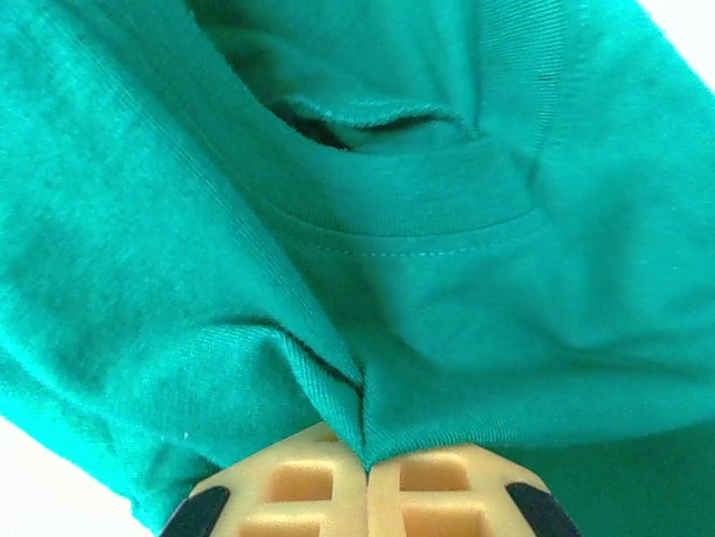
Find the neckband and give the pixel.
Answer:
[413, 218]

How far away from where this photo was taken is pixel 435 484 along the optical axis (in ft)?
0.238

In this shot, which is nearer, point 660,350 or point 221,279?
point 221,279

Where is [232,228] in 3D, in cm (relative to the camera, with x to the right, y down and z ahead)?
(-2.3, -0.7, 8.0)

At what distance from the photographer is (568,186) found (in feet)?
0.506

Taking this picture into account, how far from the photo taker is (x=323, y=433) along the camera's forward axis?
0.081 m

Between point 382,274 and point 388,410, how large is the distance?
5.5cm

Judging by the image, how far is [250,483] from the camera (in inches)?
2.52

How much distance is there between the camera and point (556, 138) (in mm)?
155

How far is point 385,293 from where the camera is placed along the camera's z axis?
0.128 metres

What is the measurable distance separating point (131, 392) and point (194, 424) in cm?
1.4

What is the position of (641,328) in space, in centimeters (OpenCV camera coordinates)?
(9.1, 1.9, 13.9)

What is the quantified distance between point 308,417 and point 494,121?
0.124 m

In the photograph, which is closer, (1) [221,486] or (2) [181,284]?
(1) [221,486]

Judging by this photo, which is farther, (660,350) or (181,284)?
(660,350)

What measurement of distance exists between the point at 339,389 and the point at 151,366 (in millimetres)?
39

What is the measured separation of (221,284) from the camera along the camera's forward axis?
0.084 metres

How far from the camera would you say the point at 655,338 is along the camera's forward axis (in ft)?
0.453
